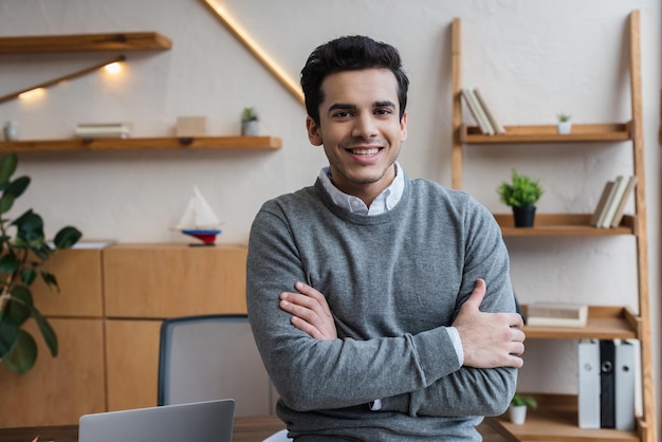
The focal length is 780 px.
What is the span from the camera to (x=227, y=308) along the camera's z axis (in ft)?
11.4

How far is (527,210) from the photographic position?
3.37 meters

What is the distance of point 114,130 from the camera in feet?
12.2

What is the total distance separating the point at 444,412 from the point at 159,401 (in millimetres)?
963

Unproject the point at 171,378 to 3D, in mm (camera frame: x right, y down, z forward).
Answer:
(-449, 443, 2209)

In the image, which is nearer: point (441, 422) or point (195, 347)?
point (441, 422)

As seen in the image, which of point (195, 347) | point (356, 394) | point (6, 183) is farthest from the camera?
point (6, 183)

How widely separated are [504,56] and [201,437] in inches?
106

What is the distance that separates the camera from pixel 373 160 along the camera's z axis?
1.63 m

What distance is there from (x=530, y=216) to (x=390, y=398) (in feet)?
6.66

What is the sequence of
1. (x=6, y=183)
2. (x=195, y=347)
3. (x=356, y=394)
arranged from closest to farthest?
1. (x=356, y=394)
2. (x=195, y=347)
3. (x=6, y=183)

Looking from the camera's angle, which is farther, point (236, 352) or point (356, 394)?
point (236, 352)

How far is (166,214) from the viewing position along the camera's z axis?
12.6 feet

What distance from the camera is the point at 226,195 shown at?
378cm

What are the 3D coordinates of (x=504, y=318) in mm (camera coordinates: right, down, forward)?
(359, 202, 1616)

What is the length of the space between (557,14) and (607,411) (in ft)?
5.77

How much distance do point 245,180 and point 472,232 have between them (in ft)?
7.32

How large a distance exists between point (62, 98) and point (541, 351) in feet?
8.59

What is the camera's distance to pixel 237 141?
3.60 meters

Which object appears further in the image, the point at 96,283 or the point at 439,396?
the point at 96,283

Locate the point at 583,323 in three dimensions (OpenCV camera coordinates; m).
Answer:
(1.07, 0.43, 3.33)

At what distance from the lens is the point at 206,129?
3730mm

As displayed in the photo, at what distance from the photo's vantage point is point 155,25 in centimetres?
379
